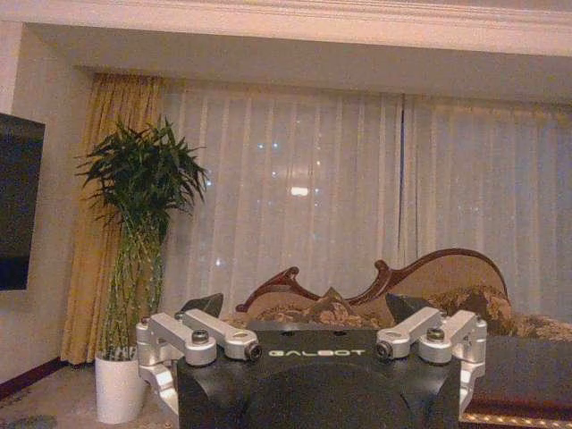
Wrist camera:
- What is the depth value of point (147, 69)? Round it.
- 9 ft.
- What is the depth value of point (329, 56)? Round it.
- 8 ft.
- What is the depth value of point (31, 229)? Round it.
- 7 ft.
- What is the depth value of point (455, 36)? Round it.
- 7 ft.
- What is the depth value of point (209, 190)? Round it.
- 10 ft.
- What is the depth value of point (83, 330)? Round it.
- 9 ft.
